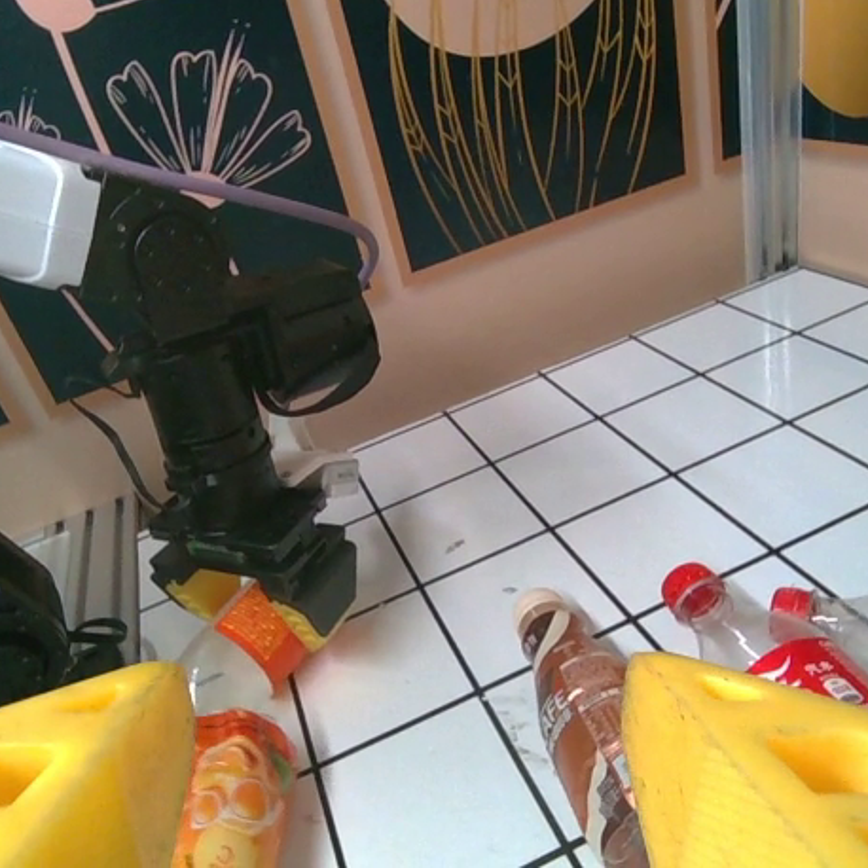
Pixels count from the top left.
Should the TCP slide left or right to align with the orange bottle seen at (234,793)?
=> Confirmed: left.
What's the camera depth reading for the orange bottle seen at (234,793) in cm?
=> Roughly 34.8 centimeters.
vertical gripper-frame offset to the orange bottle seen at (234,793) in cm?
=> A correction of 23.8 centimeters down.
